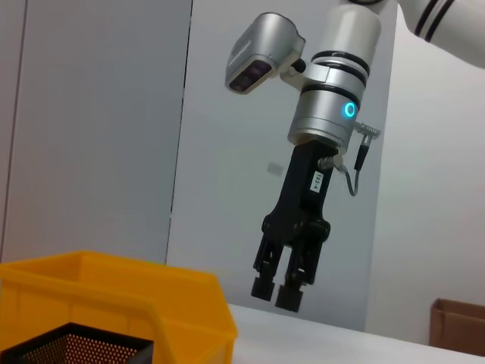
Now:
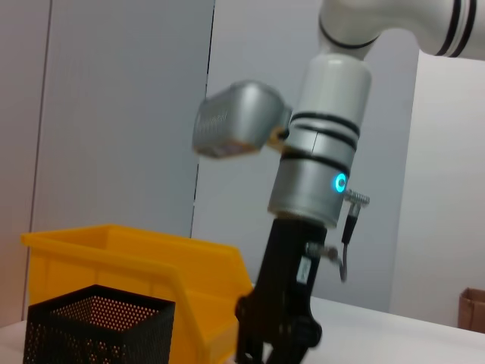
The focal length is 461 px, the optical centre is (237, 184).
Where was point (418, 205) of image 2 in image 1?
[389, 219]
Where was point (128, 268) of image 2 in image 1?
[104, 302]
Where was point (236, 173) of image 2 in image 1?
[211, 193]
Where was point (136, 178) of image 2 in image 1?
[110, 201]
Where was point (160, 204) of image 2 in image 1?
[134, 226]
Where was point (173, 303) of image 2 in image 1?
[152, 342]
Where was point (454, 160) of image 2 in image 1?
[422, 174]
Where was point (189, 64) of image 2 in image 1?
[163, 85]
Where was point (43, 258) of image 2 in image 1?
[14, 291]
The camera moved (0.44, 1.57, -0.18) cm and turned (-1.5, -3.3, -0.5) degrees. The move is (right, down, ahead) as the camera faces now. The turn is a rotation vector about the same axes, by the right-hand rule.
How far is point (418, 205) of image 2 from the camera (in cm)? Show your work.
In image 1: (389, 219)
Lens distortion: small
With the camera's turn undone = (389, 219) rotated by (1.5, 3.3, 0.5) degrees = (418, 209)
Shift in y = 209 - 205 = 4 px, too small to triangulate
Depth by eye ≈ 259.9 cm
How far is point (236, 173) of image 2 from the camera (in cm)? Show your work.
In image 1: (211, 193)
Lens distortion: small
With the camera's turn undone = (211, 193) rotated by (1.5, 3.3, 0.5) degrees = (238, 181)
Shift in y = 181 - 173 = 8 px, too small to triangulate
Depth by eye ≈ 92.5 cm
